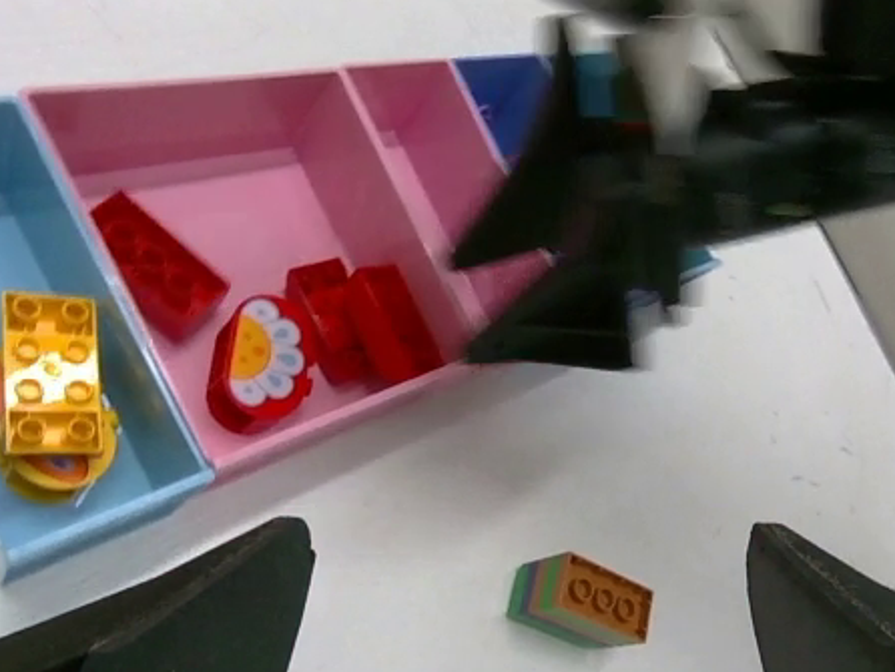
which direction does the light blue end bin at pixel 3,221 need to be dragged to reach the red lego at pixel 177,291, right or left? right
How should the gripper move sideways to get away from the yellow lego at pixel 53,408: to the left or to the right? right
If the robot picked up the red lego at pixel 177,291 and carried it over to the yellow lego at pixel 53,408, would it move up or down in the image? down
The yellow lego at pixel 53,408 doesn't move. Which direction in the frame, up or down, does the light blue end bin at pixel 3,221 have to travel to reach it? down
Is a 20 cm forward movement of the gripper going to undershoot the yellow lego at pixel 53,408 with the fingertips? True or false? false
